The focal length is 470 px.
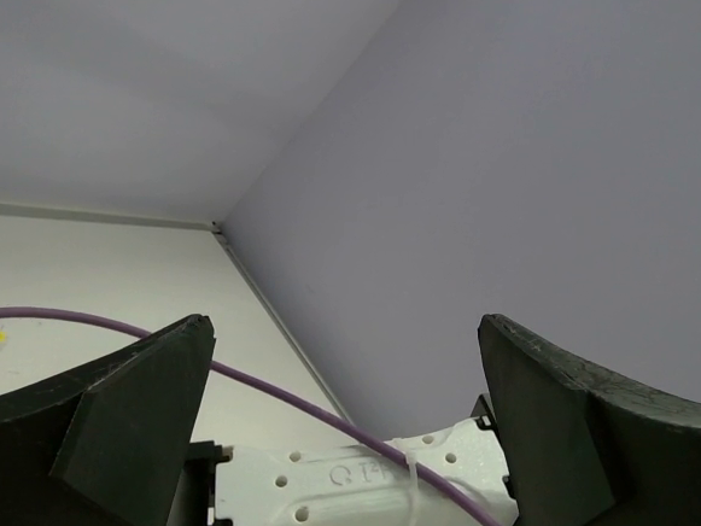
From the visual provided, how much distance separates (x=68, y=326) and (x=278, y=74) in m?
0.522

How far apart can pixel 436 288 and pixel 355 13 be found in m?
0.499

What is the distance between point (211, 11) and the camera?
0.659m

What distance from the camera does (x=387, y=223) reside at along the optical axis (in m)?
0.871

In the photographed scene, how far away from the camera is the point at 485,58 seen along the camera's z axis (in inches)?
30.33

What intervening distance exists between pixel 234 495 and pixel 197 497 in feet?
0.065

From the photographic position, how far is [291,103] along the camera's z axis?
2.968 feet

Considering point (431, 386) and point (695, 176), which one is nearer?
point (695, 176)

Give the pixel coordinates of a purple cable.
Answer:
(274, 391)

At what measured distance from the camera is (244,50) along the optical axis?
744mm

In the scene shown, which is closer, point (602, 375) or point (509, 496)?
point (602, 375)

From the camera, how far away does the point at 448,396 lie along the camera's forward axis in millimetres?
817

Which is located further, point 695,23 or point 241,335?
point 241,335

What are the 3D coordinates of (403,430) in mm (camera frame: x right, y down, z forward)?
(97, 306, 855)

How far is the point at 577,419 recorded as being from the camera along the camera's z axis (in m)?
0.080

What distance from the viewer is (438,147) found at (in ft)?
2.675

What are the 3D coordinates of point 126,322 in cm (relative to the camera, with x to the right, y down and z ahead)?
(-31.3, 8.4, 66.3)

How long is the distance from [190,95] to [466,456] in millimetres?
683
